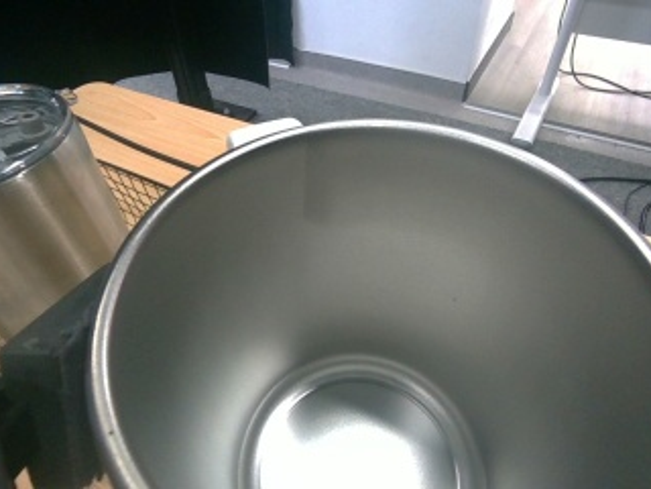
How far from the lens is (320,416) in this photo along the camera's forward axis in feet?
0.362

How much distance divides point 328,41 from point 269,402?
199.7cm

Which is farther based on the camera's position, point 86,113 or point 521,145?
point 521,145

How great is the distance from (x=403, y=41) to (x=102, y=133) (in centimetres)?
154.8

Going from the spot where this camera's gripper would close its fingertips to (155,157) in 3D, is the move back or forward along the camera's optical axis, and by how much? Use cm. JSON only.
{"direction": "forward", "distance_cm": 34.6}

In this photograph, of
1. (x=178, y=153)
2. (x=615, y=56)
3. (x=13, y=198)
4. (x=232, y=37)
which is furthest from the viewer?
(x=615, y=56)

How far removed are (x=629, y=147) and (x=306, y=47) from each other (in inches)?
52.61

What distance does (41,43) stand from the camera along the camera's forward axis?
104.5 centimetres

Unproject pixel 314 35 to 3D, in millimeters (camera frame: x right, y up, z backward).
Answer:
(-48, 897, -1895)

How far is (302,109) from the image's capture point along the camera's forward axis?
1805mm

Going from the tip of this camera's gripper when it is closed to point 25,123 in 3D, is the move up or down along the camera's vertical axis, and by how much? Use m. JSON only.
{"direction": "up", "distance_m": 0.060}

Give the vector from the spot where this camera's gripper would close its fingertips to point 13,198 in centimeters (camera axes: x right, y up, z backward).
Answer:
(-13.8, 2.5, -7.0)

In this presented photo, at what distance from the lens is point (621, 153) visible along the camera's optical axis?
5.077ft

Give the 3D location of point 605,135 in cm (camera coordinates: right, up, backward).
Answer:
(102.2, 39.8, -160.1)

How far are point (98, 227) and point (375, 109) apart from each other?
1688 millimetres

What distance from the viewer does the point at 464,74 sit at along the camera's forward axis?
5.817 feet

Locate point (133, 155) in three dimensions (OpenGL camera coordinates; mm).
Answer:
(-201, 93, -462)

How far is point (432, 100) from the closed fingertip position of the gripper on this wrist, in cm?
186.0

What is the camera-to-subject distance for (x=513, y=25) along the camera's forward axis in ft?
7.491

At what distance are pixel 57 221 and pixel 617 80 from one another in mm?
2246

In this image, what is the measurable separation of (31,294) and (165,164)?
258 mm

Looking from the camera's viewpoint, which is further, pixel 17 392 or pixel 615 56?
pixel 615 56

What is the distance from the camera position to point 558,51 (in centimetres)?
159.4

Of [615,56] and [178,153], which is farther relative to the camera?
[615,56]

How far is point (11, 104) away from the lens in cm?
20.3

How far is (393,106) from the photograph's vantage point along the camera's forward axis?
5.892ft

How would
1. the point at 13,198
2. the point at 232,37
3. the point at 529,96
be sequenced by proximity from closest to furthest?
the point at 13,198 < the point at 232,37 < the point at 529,96
